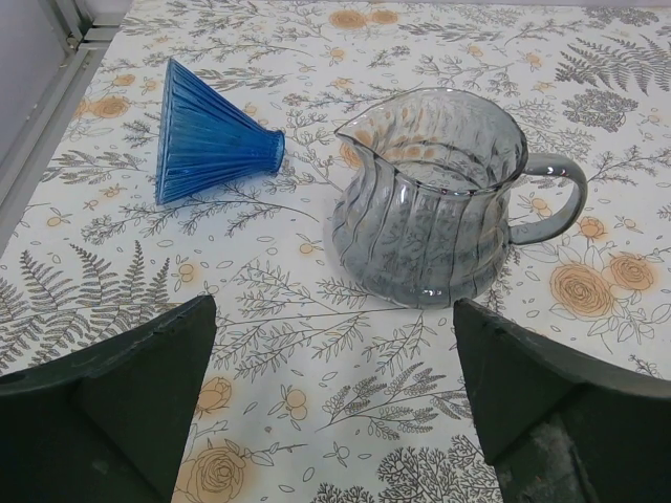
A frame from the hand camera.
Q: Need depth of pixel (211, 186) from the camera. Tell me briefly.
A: Maybe 28.9 centimetres.
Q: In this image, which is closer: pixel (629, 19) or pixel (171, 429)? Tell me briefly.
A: pixel (171, 429)
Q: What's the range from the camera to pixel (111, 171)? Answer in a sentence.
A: It's 30.8 centimetres away.
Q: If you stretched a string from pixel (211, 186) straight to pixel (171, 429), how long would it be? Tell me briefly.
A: Looks like 20.7 centimetres.
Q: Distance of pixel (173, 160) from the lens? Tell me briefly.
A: Maybe 26.5 centimetres.
